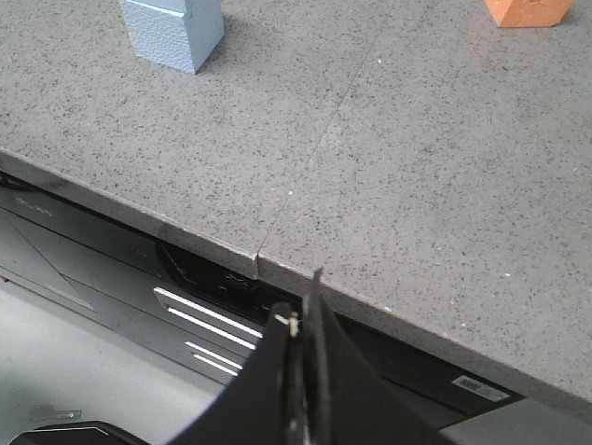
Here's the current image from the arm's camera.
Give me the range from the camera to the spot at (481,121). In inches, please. 15.6 in
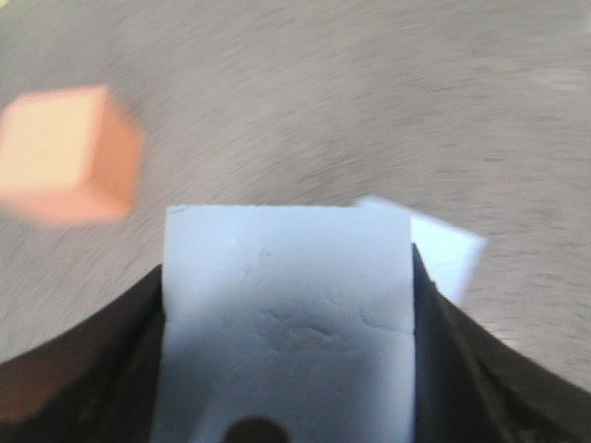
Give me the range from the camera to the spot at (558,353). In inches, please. 9.7 in
